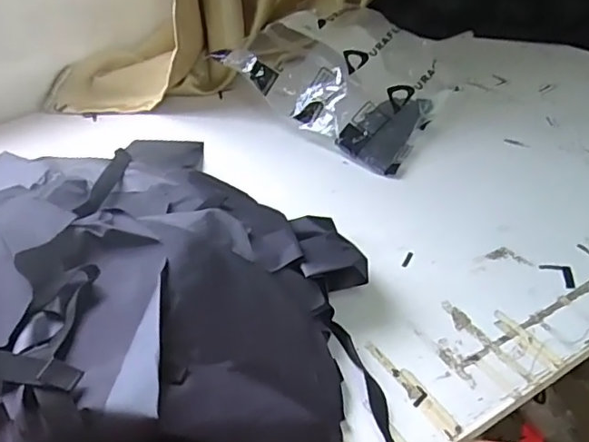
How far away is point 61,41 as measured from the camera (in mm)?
968

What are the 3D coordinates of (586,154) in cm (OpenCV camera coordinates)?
(40.5, -9.2, 77.4)

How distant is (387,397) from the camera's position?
528 millimetres

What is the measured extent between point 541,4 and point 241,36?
0.680 m

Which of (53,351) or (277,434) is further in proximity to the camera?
(277,434)

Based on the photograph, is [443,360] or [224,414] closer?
[224,414]

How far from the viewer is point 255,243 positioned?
598 millimetres

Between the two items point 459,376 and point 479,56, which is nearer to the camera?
point 459,376

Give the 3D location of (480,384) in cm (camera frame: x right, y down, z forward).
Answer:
(17.9, 15.7, 53.7)

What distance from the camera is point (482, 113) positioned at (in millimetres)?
877

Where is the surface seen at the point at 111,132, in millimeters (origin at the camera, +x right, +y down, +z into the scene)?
(-304, -148, 918)

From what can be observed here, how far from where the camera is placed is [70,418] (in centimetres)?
39.8

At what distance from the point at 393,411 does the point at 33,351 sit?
1.046 feet

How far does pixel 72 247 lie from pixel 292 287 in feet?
0.729

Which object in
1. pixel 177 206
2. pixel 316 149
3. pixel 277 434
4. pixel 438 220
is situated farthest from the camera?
pixel 316 149

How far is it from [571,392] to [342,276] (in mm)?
831

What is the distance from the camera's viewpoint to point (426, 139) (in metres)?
0.828

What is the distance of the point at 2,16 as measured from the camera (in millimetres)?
919

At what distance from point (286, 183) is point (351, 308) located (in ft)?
0.801

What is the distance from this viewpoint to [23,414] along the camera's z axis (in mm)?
398

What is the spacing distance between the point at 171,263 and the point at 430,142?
44.8 centimetres

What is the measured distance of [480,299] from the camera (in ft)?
2.019

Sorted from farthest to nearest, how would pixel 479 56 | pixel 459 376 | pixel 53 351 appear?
1. pixel 479 56
2. pixel 459 376
3. pixel 53 351
